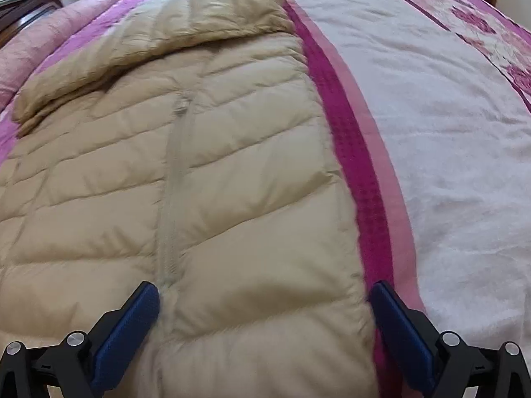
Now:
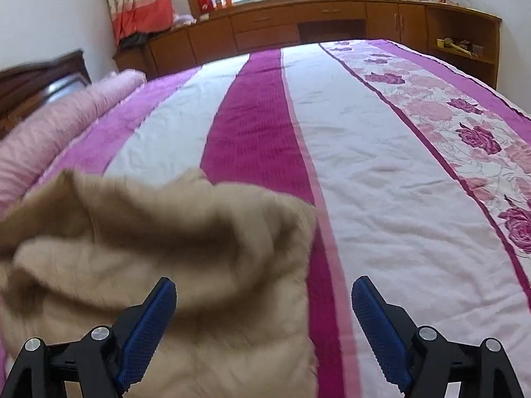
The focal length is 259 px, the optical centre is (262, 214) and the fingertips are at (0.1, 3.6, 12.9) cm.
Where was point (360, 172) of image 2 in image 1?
[353, 11]
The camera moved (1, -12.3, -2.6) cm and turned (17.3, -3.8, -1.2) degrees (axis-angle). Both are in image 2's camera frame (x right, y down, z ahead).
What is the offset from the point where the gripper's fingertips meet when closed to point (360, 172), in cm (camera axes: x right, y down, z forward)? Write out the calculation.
In image 1: (353, 11)
Lens distortion: too large to triangulate
Depth ≈ 33.3 cm
Right of the camera ≈ 13.5 cm
Down from the camera ≈ -5.7 cm
Offset = (right, down, depth) - fingertips = (13.5, -5.7, 33.3) - (0.1, 3.6, 12.9) = (13.4, -9.3, 20.4) cm
Between the fingers? no
